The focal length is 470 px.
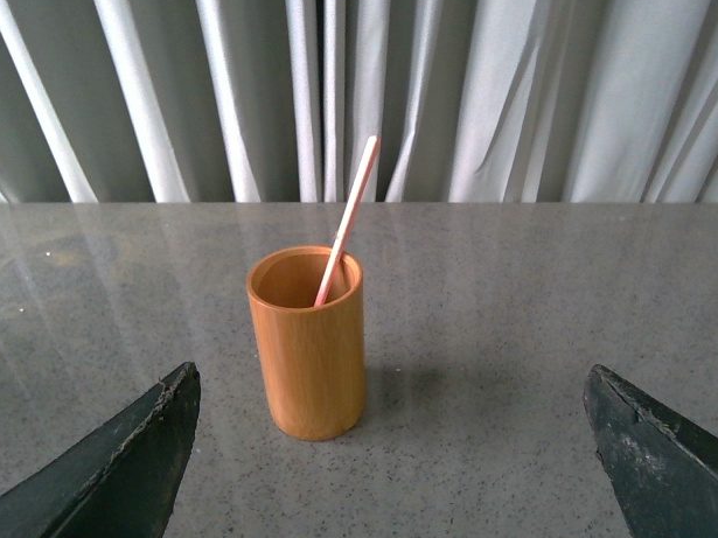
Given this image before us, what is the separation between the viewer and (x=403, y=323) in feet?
1.559

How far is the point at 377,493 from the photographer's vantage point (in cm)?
32.4

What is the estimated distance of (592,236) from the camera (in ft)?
2.034

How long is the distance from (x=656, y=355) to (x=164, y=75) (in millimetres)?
669

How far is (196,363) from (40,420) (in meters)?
0.130

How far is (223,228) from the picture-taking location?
2.130ft

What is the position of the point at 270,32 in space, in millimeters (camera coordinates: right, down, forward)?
(-117, -312, 608)

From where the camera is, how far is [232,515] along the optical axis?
1.020 feet

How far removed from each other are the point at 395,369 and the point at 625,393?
342mm

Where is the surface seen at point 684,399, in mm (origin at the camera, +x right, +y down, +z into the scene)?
(275, 111, 392)

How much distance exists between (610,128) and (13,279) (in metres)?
0.792

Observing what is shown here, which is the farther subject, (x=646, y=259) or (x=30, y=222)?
(x=30, y=222)

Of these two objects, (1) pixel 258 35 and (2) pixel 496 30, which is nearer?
(2) pixel 496 30

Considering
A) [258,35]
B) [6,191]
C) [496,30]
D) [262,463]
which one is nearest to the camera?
[262,463]

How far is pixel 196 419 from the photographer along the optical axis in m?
0.097

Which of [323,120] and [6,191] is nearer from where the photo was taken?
[323,120]

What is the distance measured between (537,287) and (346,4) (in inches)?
16.00

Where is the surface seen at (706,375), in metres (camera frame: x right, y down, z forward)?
(0.310, 0.095, 0.414)

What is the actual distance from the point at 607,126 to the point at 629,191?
11.1 cm

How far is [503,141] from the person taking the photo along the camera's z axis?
640 millimetres

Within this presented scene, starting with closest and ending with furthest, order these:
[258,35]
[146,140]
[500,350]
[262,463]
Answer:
1. [262,463]
2. [500,350]
3. [258,35]
4. [146,140]

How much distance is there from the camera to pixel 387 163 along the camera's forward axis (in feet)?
2.252

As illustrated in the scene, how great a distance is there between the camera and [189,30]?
61.1 cm
